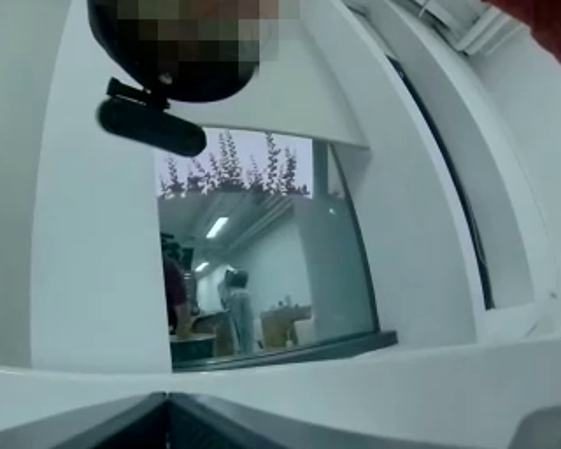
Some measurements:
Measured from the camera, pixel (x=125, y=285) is 0.314 m away.
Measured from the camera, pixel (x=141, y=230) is 0.356 m away.
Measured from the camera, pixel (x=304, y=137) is 0.894 m away.
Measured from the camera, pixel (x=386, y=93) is 1.003 m away.
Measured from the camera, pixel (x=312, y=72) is 1.098 m away.
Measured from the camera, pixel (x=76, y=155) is 0.345 m away.
